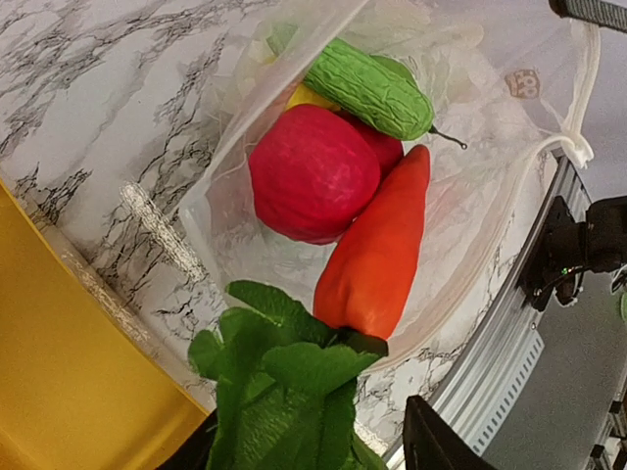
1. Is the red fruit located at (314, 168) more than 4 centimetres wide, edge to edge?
Yep.
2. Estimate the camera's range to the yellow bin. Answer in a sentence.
The camera is 20.0 centimetres from the yellow bin.
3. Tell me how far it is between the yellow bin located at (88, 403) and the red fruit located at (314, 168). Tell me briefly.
Around 25.1 centimetres, point to point.
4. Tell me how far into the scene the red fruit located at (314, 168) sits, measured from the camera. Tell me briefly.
15.2 centimetres.
